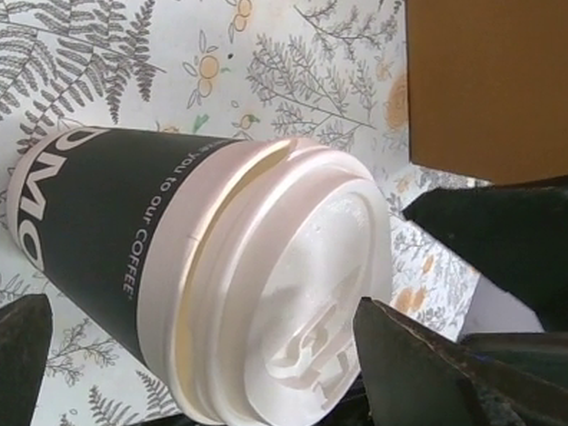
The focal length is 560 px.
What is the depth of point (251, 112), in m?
0.31
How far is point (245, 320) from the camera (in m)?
0.14
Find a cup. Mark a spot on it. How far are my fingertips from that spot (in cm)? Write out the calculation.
Where the fingertips would meet: pixel (203, 311), depth: about 14.9 cm
Cup: pixel (224, 256), depth: about 13.7 cm
Ahead = object depth - fingertip depth = 13.7 - 14.9 = -1.2 cm
Right of the fingertips: about 0.5 cm
Down from the fingertips: about -1.5 cm
Total distance = sqrt(ahead^2 + right^2 + down^2) = sqrt((-1.2)^2 + 0.5^2 + (-1.5)^2) = 2.0 cm
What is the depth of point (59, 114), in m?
0.23
